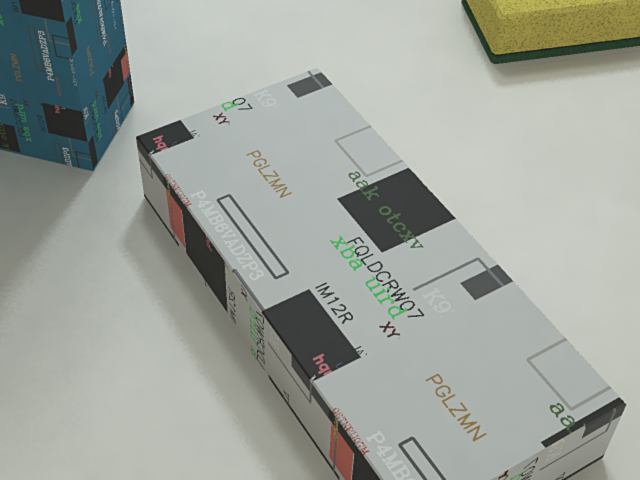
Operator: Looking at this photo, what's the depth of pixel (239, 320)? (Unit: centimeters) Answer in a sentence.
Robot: From the viewpoint of this photo, pixel (239, 320) is 48 cm away.
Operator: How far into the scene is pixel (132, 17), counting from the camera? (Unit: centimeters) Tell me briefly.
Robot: The z-distance from the camera to pixel (132, 17) is 63 cm.
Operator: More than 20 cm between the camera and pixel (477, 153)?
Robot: yes
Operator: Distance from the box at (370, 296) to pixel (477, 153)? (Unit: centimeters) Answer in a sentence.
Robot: The vector from pixel (477, 153) to the box at (370, 296) has a length of 15 cm.
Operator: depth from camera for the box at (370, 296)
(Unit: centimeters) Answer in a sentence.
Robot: From the lens, the box at (370, 296) is about 45 cm away.
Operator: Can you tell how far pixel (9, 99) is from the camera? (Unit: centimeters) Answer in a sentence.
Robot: As far as I can tell, pixel (9, 99) is 53 cm from the camera.
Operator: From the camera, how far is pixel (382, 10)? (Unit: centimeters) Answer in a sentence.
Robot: From where the picture was taken, pixel (382, 10) is about 64 cm away.
